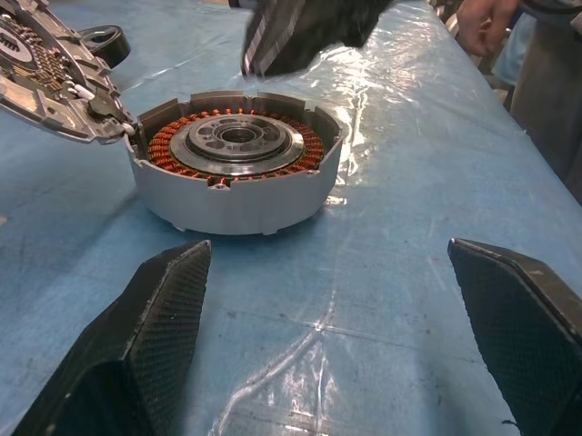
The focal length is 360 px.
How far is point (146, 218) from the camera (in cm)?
15.0
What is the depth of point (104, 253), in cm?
13.3
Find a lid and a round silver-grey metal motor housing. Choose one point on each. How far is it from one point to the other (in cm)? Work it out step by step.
Lid: pixel (57, 86), depth ≈ 12.2 cm
Round silver-grey metal motor housing: pixel (259, 204), depth ≈ 12.7 cm
Difference across the image ≈ 8.1 cm
Depth difference = 12.7 - 12.2 = 0.5 cm
Total distance = √(difference across the image² + depth difference²) = √(8.1² + 0.5²) = 8.1 cm
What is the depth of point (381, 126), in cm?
24.0
